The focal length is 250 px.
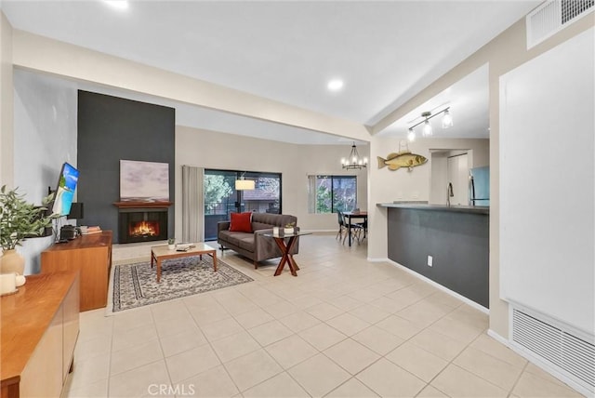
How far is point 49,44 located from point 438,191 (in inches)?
301

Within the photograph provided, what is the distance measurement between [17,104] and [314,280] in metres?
3.71

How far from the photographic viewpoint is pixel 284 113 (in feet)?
11.9

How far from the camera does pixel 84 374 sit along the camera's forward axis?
1712mm

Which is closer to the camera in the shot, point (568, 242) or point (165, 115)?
point (568, 242)

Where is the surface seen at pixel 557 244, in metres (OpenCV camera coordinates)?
(1.78, 0.31, 1.68)

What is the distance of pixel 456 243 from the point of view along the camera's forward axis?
3.00 meters

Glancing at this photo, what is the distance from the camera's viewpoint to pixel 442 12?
188 centimetres

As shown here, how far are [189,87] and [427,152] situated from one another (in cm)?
416

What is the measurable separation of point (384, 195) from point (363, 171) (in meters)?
4.04

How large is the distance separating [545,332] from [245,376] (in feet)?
7.06

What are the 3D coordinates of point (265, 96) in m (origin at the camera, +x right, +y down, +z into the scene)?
(-0.44, -1.41, 3.37)

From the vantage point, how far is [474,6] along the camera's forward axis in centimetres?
182

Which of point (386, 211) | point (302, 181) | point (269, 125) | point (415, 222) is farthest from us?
point (302, 181)

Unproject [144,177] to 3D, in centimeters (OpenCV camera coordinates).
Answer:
(-324, -46, 521)

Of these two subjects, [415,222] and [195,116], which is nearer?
[415,222]

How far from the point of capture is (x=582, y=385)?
1560 millimetres

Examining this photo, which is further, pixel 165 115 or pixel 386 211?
pixel 165 115

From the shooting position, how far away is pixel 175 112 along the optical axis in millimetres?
5625

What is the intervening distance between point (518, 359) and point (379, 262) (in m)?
2.70

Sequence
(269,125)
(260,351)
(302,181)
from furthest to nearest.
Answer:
(302,181) → (269,125) → (260,351)

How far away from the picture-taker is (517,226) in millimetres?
1939

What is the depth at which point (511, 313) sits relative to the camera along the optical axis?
200cm
